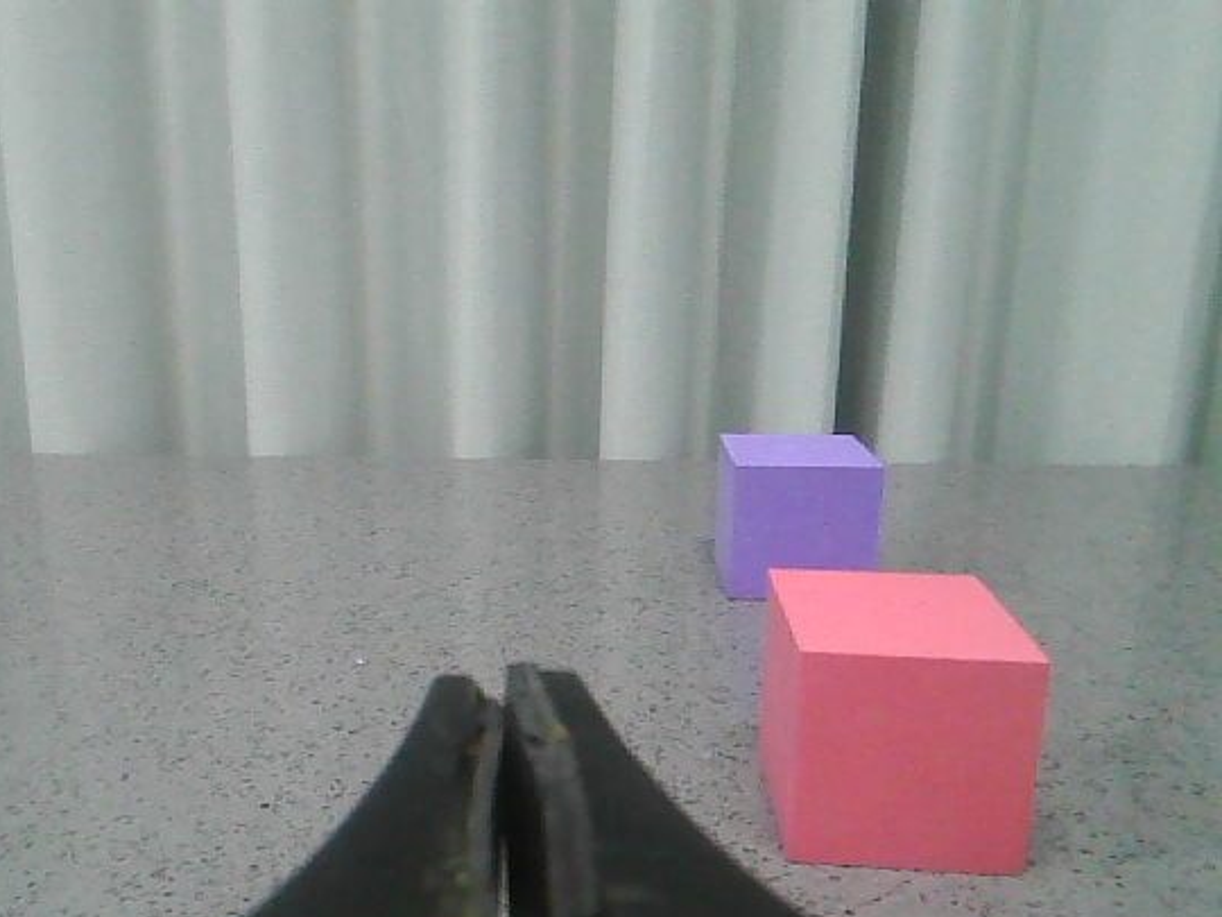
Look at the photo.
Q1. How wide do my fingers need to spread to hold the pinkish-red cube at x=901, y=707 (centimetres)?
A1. ~7.6 centimetres

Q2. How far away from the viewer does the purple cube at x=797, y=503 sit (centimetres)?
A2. ~46.8 centimetres

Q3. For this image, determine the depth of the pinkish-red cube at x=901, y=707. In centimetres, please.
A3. ~28.1 centimetres

